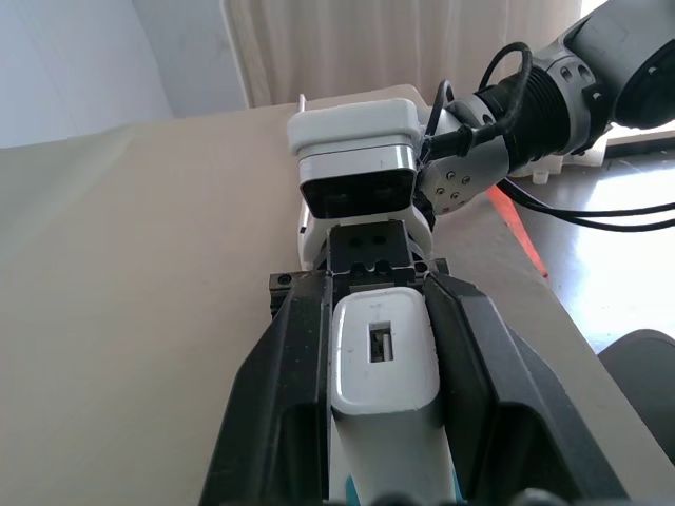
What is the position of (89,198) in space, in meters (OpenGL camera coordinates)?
(-0.264, 0.059, -0.442)

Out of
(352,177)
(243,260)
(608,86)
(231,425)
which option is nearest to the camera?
(231,425)

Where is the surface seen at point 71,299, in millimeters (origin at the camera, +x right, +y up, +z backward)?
(-187, -33, -292)

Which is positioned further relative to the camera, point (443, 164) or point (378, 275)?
point (443, 164)

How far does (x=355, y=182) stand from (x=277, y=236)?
0.187m

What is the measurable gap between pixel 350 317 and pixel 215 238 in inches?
10.46

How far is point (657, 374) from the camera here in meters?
0.308

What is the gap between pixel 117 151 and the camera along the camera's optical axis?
56.6 centimetres

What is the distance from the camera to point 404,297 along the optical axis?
9.1 cm

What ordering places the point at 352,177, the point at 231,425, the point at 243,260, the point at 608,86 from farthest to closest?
the point at 243,260 > the point at 608,86 > the point at 352,177 > the point at 231,425

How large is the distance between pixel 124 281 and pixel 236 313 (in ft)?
0.339

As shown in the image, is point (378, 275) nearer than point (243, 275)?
Yes

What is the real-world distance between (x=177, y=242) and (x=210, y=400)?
169 mm

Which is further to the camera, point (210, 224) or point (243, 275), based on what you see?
point (210, 224)

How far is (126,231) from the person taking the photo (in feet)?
1.200

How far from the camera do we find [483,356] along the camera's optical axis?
65 mm

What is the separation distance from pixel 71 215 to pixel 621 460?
0.468 meters

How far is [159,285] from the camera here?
11.46 inches

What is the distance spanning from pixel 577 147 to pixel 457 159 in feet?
0.285

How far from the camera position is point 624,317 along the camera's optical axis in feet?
4.184

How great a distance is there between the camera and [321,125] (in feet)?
0.470

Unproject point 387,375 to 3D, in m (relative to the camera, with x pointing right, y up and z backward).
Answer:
(0.009, -0.022, -0.075)

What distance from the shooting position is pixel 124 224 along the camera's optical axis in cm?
37.8
